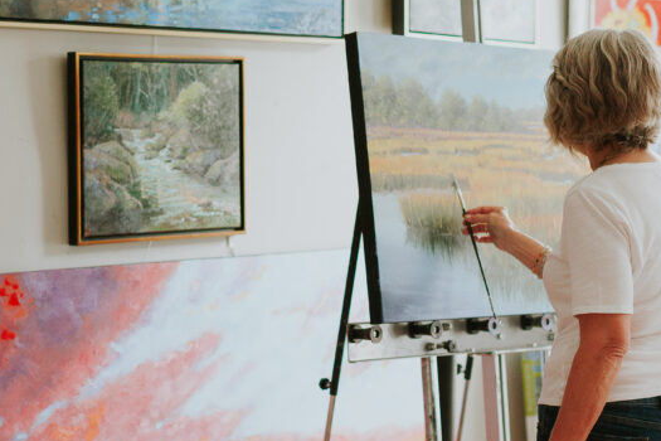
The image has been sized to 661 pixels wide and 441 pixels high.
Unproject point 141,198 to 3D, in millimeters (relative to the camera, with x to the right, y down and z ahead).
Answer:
(-427, -49, 2392)

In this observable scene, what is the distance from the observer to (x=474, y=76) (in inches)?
93.6

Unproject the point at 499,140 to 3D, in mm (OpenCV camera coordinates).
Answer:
(372, -178, 2404)

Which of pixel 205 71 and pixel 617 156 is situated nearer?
pixel 617 156

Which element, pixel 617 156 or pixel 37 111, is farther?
pixel 37 111

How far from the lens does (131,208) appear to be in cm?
238

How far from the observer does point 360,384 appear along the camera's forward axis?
2848mm

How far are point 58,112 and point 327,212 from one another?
798 mm

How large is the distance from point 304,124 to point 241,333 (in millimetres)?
564

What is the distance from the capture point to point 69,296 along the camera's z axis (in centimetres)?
230

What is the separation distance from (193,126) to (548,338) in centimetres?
92

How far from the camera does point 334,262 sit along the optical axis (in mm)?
2766

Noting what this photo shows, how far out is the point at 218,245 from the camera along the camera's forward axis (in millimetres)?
2570

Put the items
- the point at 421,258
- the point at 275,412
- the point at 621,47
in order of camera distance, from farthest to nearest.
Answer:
the point at 275,412 → the point at 421,258 → the point at 621,47

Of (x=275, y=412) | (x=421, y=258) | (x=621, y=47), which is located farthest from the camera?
(x=275, y=412)

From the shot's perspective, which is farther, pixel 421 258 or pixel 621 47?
pixel 421 258

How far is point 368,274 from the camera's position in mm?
2110

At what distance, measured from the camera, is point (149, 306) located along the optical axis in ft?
7.94

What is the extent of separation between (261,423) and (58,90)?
3.11 feet

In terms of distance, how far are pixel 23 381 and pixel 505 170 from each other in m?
1.14

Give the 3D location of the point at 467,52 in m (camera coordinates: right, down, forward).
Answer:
(0.30, -0.37, 2.36)

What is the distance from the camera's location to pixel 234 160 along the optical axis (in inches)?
101

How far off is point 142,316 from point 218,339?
213 mm
